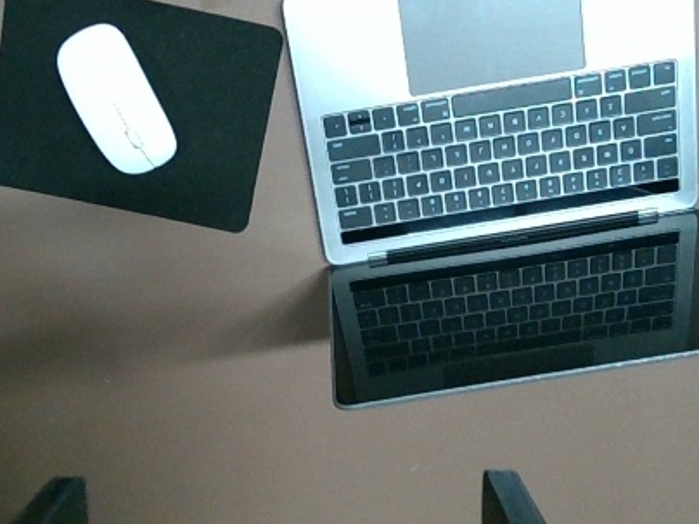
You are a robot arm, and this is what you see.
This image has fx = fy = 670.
Splitting the image down the middle and listing items per half, on which half's list, right or left, does the keyboard at x=585, y=134 not appear?
left
Viewed in portrait after a clockwise quarter-turn, does the silver-grey laptop at x=485, y=102 lie toward the top or bottom?
bottom
The silver-grey laptop at x=485, y=102 sits toward which compass direction, west or east, if this photo was taken with the camera level and looking north?
east
